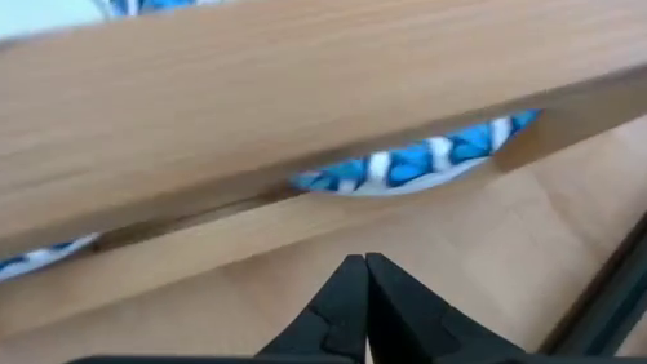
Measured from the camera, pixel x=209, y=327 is nineteen centimetres away.
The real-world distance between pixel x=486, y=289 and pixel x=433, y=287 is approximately three centimetres.
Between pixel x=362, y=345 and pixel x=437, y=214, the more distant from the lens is pixel x=437, y=214.
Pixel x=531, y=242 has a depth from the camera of twenty-four centimetres.
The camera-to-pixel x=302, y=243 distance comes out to twenty-one centimetres.
